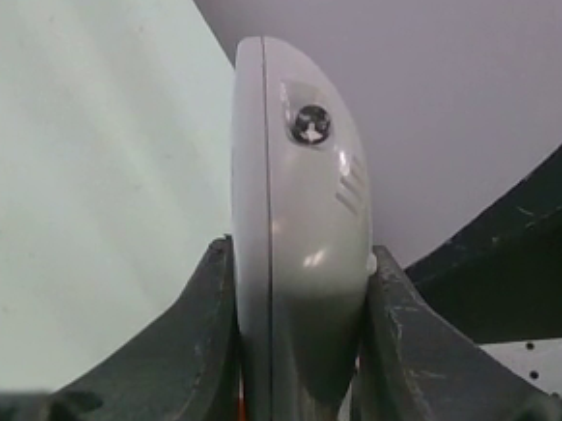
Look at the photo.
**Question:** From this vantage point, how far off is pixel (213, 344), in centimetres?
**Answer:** 10cm

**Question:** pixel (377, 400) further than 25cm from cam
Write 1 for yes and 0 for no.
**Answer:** 0

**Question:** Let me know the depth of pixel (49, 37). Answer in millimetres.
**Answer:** 561mm

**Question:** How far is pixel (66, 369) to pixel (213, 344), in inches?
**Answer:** 14in

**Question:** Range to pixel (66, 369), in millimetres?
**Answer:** 433mm

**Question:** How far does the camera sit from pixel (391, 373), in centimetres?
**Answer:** 9cm

